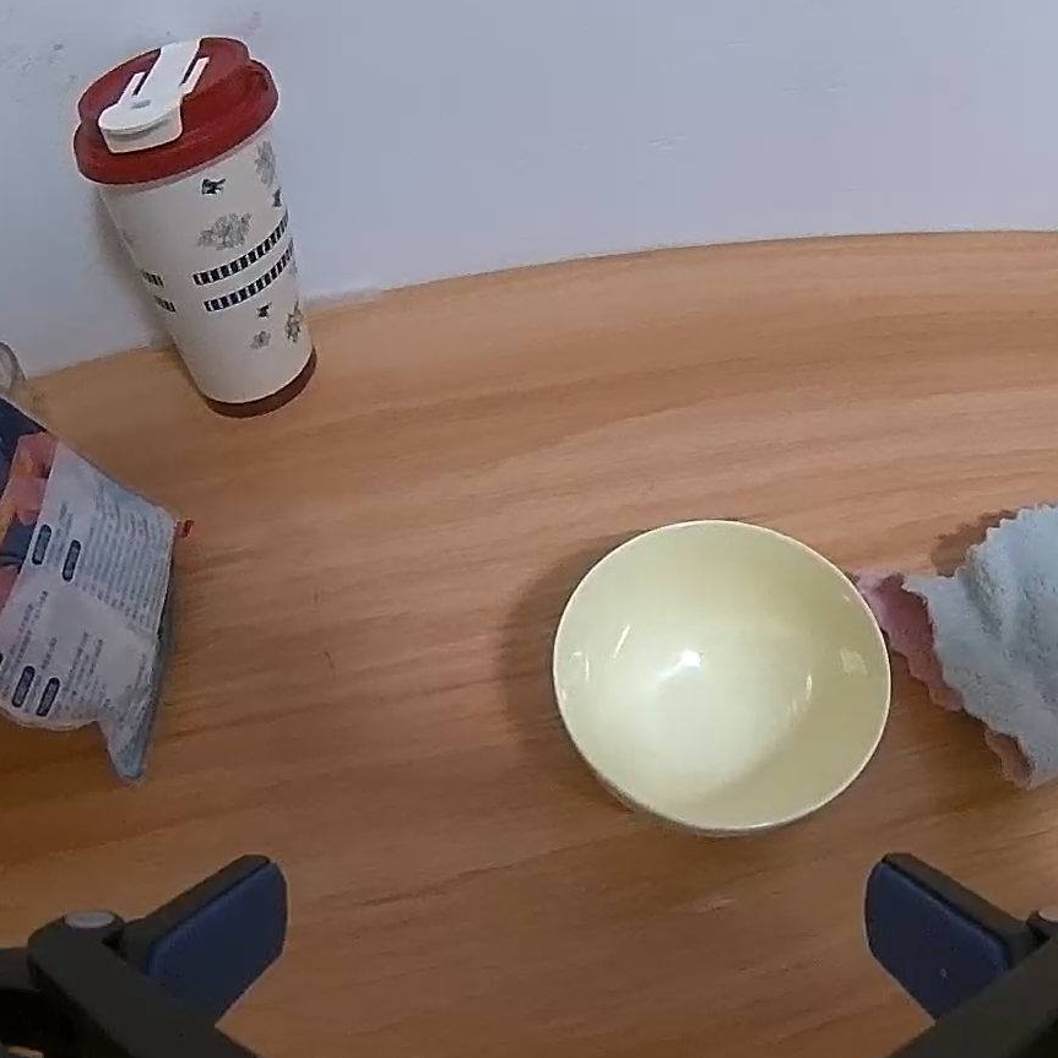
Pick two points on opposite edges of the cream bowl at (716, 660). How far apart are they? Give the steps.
Physical size: about 12.8 cm
Edges: (553, 677), (889, 677)
Size in pixels = 889 - 553 = 336 px
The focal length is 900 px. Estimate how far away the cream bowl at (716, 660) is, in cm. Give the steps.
Depth = focal length * physical size / size in pixels = 900 * 12.8 / 336 = 34.3 cm
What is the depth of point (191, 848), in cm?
35.7
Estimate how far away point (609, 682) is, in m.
0.361
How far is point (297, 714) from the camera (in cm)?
38.8
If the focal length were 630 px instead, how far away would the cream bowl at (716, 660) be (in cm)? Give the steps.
Depth = focal length * physical size / size in pixels = 630 * 12.8 / 336 = 24.0 cm
